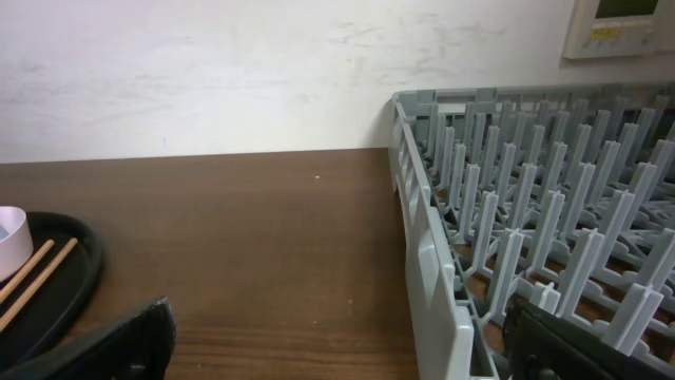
How far from the tips of my gripper is the round black tray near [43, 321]? Roughly is fine.
14 inches
